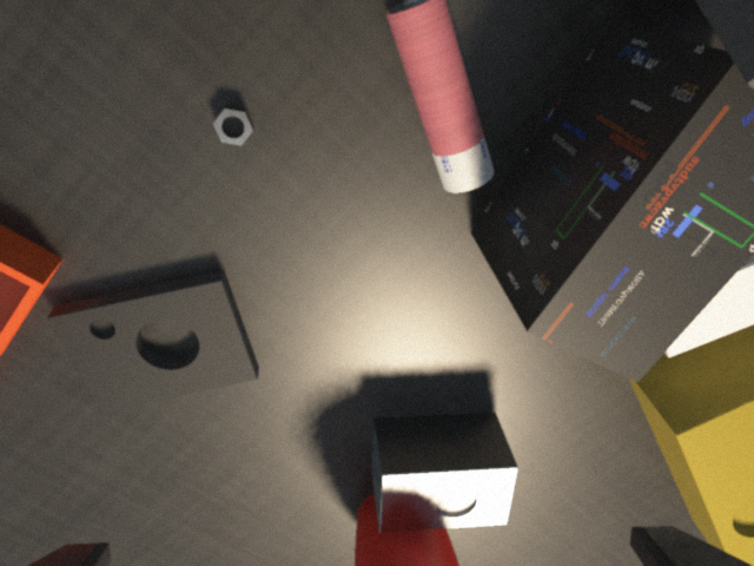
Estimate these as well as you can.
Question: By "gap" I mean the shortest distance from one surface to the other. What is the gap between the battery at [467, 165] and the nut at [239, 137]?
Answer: 6.1 centimeters.

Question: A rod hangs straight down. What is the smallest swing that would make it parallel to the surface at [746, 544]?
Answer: 90°.

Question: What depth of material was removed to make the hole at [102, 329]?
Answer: 0.4 centimeters.

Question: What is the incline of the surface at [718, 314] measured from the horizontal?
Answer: 0°.

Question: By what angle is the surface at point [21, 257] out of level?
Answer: 90°.

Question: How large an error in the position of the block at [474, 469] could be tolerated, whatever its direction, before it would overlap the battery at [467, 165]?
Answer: 12.9 centimeters.

